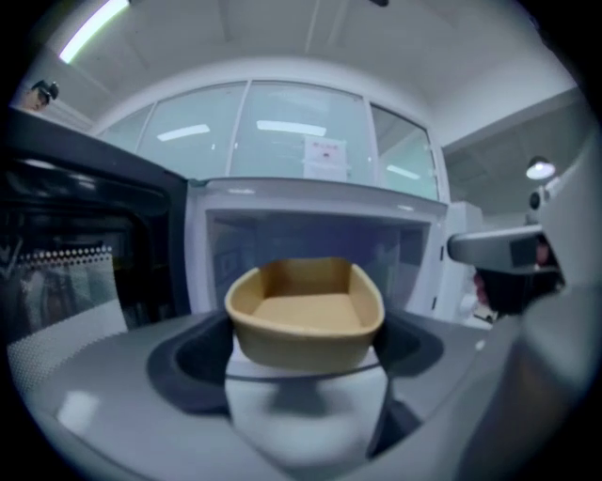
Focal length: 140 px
Estimate how far from the lens point [345, 116] is. Give it in millimeters. A rough figure will do. Around 933 millimetres.
What's the spatial distance between point [204, 149] and point [346, 179]? Give it in millimeters. A rough figure will do. Around 1051 millimetres.
Find which of point [182, 182] and point [384, 147] lies farther from the camera. Point [384, 147].
Does point [346, 179] or point [383, 151] sit farther from the camera? Point [383, 151].
